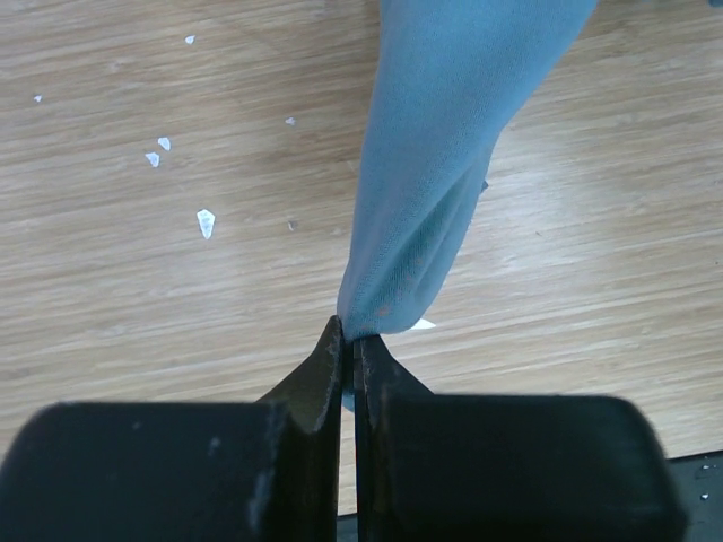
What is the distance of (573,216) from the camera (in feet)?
0.82

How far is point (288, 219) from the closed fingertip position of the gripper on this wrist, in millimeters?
111

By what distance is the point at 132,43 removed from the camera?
0.21 m

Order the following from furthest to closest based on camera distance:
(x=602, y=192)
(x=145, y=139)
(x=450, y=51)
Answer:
(x=602, y=192) > (x=145, y=139) > (x=450, y=51)

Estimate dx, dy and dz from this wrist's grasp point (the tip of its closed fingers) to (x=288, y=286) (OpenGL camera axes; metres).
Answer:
(-0.039, 0.011, -0.106)

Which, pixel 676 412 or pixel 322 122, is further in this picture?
pixel 676 412

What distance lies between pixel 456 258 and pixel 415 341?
0.06 meters

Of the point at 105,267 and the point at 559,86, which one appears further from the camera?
the point at 105,267

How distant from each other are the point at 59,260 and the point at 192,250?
7.4 centimetres

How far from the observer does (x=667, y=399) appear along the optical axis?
0.969 ft

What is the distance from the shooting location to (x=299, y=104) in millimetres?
223

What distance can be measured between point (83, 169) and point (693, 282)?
0.35 m

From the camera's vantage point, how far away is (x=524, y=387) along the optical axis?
0.29 metres

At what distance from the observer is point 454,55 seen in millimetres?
191

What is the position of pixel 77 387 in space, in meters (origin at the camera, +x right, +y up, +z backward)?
(-0.176, -0.070, -0.270)

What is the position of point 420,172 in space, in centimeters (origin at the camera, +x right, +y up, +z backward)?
(2.2, 3.8, -16.8)

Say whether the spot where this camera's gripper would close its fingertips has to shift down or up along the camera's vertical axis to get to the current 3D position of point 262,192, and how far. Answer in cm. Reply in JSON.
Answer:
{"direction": "up", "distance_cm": 6.1}

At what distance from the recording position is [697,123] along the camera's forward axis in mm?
236

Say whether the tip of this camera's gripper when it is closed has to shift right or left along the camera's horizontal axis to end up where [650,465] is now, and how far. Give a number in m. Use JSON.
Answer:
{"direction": "right", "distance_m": 0.024}

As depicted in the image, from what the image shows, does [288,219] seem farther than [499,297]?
No

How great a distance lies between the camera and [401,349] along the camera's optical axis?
272 mm

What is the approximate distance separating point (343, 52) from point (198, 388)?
0.21m

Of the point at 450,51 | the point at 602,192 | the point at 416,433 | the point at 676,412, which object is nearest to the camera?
the point at 416,433

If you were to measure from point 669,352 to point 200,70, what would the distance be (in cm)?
32.3

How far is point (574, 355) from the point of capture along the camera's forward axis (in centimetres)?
28.0

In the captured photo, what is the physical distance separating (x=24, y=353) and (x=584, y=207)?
33.8 cm

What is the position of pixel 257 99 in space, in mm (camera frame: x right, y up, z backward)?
(-53, 87, -222)
